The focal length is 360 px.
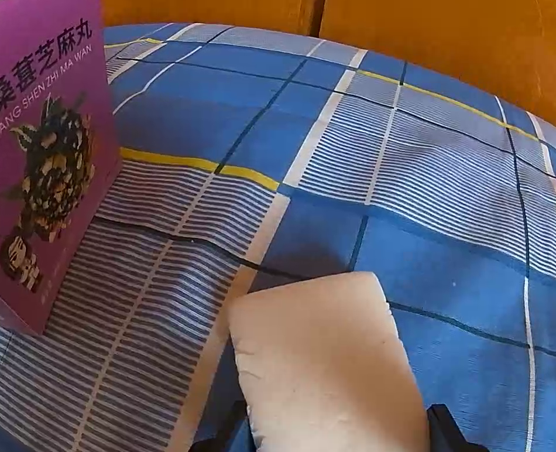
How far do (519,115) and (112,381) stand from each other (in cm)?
42.0

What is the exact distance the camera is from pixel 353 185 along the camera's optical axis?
0.21 metres

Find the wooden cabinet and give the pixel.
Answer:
(523, 11)

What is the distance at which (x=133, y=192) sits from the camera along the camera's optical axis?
202 millimetres

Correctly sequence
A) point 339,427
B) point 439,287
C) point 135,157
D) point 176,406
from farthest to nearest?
point 135,157 > point 439,287 > point 176,406 > point 339,427

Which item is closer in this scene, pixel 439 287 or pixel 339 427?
pixel 339 427

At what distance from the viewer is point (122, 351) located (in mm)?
145

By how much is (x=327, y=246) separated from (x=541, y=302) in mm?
139

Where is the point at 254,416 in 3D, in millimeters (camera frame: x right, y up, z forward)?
(-9, -60, 103)

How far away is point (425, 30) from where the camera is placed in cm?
35.5

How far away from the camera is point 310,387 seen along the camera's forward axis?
108 mm

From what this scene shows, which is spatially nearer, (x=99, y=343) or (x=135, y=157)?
(x=99, y=343)

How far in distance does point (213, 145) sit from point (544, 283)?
0.23 m

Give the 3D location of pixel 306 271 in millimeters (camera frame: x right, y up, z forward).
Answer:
(14, -23, 176)

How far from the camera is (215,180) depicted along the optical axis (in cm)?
20.9

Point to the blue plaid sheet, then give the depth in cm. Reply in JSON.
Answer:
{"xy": [523, 233], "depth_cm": 20.8}

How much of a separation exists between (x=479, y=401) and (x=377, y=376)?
7.7 cm

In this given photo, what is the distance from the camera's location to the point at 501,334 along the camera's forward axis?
6.29 inches

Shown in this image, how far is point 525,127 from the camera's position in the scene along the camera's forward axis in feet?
0.98
